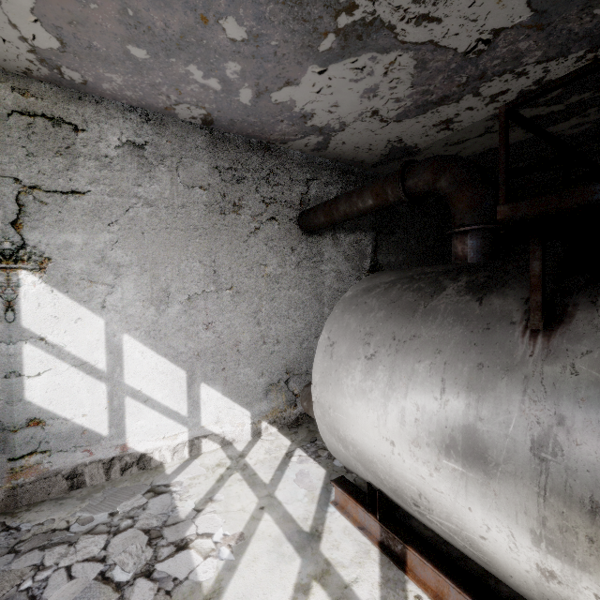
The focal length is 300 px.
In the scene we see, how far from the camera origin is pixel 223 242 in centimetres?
655

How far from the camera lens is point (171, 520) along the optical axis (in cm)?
446

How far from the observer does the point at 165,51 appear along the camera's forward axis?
4359mm

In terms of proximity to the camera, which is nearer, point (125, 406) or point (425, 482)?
point (425, 482)

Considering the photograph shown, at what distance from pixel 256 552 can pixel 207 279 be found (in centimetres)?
468

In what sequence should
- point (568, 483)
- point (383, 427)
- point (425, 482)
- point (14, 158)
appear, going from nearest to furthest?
1. point (568, 483)
2. point (425, 482)
3. point (383, 427)
4. point (14, 158)

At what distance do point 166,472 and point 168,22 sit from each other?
7138 mm

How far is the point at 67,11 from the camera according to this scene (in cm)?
373

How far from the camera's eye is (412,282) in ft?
13.0

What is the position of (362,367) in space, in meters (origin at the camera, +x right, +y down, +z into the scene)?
(0.77, 0.82, 3.69)

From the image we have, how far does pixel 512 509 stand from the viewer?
2.28m

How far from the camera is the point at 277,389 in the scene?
7324 mm

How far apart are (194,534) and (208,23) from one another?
691cm

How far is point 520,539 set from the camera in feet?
7.43

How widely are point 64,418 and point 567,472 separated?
6650 mm

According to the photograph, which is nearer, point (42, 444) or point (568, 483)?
point (568, 483)

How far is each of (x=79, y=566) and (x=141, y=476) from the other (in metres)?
1.95

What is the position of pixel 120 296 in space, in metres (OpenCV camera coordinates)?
(-3.31, -0.06, 5.54)

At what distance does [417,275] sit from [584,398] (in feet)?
7.75

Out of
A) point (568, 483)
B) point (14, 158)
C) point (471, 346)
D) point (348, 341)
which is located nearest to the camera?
point (568, 483)

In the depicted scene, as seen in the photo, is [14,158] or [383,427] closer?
[383,427]

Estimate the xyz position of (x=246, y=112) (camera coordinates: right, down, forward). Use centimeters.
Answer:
(-105, -367, 586)

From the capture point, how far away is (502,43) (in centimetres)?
434
